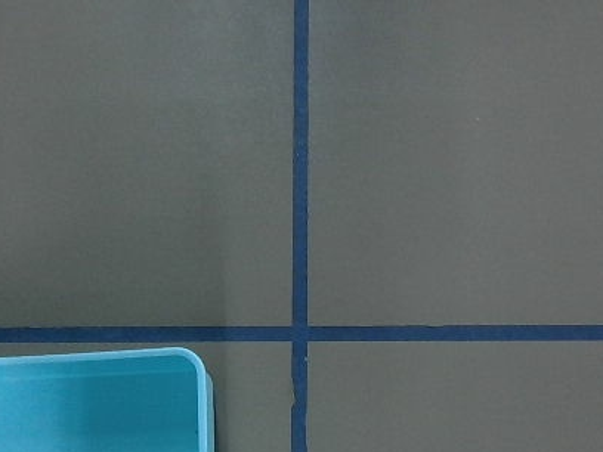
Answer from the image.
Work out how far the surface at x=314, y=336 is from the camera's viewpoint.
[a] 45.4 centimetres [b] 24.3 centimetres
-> a
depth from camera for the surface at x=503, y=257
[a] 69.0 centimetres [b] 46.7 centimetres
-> b
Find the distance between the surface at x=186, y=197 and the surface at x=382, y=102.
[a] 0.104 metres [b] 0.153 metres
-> b
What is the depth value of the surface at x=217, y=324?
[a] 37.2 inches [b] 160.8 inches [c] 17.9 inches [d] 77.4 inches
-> c
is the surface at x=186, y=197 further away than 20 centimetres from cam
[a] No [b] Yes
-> b
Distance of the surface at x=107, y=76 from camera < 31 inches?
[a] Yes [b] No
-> a
